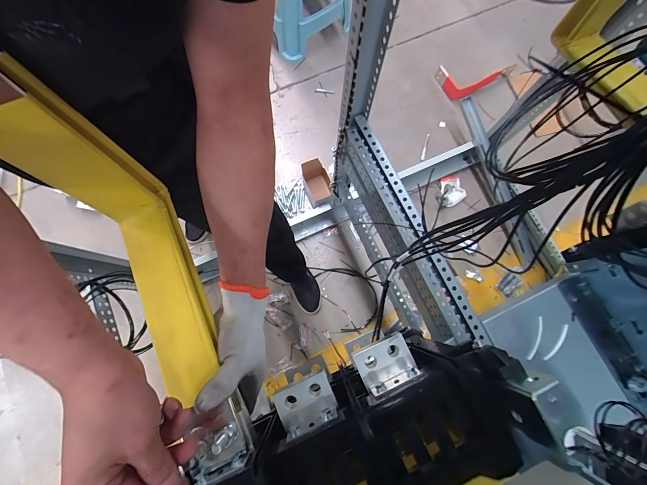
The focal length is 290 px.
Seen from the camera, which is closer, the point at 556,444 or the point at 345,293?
the point at 556,444

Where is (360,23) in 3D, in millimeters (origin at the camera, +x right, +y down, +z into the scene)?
(51, -299, 397)

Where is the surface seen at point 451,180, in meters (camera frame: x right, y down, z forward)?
(0.533, -0.259, 1.212)

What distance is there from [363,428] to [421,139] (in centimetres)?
124.6

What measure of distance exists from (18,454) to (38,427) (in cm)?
10.1

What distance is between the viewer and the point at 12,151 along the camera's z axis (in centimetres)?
23.1

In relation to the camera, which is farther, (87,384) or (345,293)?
(345,293)

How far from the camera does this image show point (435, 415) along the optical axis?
27.2 cm

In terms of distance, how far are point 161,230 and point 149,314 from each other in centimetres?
10.1

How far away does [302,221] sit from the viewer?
3.889 feet

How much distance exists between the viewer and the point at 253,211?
31.6cm

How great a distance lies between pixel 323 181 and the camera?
1217 millimetres

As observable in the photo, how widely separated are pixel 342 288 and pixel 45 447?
1171 mm

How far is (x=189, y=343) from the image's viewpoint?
320mm

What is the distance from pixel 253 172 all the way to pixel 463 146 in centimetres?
115.2

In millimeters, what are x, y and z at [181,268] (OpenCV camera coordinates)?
(-169, 31, 344)

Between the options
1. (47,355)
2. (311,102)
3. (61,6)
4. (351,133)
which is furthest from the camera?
(311,102)

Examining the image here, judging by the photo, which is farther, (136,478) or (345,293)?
(345,293)

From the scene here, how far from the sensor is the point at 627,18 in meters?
0.680

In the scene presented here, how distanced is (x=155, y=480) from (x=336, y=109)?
4.403ft

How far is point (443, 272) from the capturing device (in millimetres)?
565

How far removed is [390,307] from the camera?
1097 millimetres

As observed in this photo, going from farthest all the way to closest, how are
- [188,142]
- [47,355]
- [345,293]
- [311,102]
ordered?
[311,102] → [345,293] → [188,142] → [47,355]
